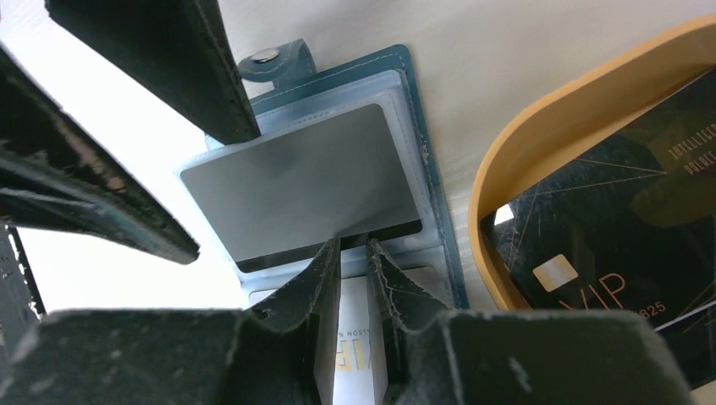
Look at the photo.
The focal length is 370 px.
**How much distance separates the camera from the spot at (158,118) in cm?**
about 19.1 centimetres

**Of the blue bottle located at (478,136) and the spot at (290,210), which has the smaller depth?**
I don't see a blue bottle.

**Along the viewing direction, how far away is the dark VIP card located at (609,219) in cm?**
about 11.4 centimetres

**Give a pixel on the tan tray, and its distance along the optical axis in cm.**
(498,169), 10.9 centimetres

